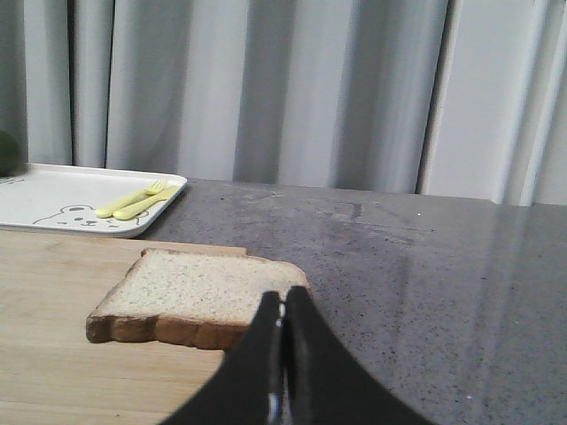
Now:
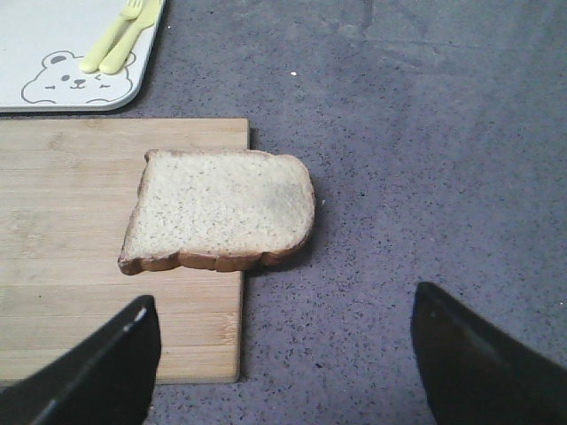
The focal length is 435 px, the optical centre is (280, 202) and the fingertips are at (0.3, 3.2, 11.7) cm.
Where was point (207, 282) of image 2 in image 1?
[183, 356]
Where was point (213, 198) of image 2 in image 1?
[205, 282]
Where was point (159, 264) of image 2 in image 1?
[133, 328]
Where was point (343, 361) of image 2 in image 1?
out of view
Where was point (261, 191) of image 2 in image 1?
[256, 282]
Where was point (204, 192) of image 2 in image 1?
[196, 278]
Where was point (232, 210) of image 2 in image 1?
[223, 291]
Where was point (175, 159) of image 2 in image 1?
[172, 256]
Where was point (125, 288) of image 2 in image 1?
[84, 353]
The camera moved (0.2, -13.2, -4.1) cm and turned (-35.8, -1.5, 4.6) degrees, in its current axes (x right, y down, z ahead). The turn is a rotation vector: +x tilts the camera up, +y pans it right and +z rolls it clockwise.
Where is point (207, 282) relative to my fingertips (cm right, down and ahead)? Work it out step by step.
Match in image 1: (183, 356)
Lens distortion: small
Without the rotation = (183, 356) rotated by (35.8, 1.5, -4.6) degrees = (199, 82)
Parallax in y = 82 - 282 = -200 px
Pixels from centre = 82 - 202 = -120 px
Depth = (focal length * move down - pixels from centre * move ahead) / parallax = (435 * (-13.2) - (-120) * (-4.1)) / (-200) = (-5742 - 492) / (-200) = -6234 / (-200) = 31.2 cm
Right of the camera = (x - centre x) * depth / focal length = (207 - 280) * 31.2 / 435 = -5.2 cm
Down from the camera = (y - centre y) * depth / focal length = (282 - 202) * 31.2 / 435 = 5.7 cm
Offset = (right, down, depth) - fingertips = (-5.2, 5.7, 31.2) - (0.3, 3.2, 11.7) = (-5.5, 2.5, 19.5) cm
Between the fingers? no
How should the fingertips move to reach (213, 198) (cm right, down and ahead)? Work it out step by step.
Match in image 1: (205, 282)
Lens distortion: small
Without the rotation = (205, 282) rotated by (35.8, 1.5, -4.6) degrees = (207, 2)
Parallax in y = 2 - 198 = -196 px
Pixels from centre = 2 - 202 = -200 px
Depth = (focal length * move down - pixels from centre * move ahead) / parallax = (435 * (-13.2) - (-200) * (-4.1)) / (-196) = (-5742 - 820) / (-196) = -6562 / (-196) = 33.5 cm
Right of the camera = (x - centre x) * depth / focal length = (213 - 280) * 33.5 / 435 = -5.2 cm
Down from the camera = (y - centre y) * depth / focal length = (198 - 202) * 33.5 / 435 = -0.3 cm
Offset = (right, down, depth) - fingertips = (-5.2, -0.3, 33.5) - (0.3, 3.2, 11.7) = (-5.5, -3.5, 21.8) cm
Between the fingers? no
